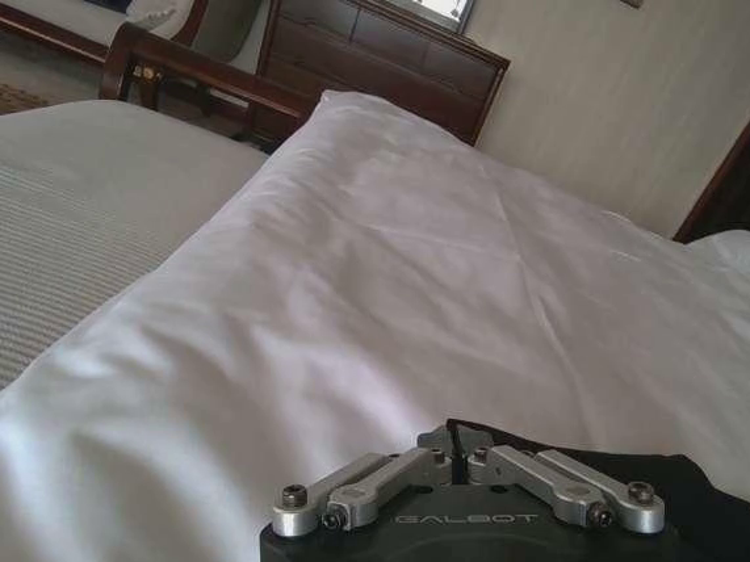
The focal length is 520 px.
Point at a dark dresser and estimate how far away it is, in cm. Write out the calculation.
Location: (369, 46)
Edge pixels: (266, 31), (497, 91)
Span in the image = sqrt((497 - 266)^2 + (91 - 31)^2) = 239 px
Actual span ≈ 115.1 cm
Distance from the camera = focal length * actual span / span in the image = 520 * 115.1 / 239 = 250.4 cm
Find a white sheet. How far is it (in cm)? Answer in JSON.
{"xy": [396, 282], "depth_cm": 43.6}
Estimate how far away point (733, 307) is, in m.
0.833
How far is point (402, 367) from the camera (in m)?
0.320
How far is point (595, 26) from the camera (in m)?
2.875
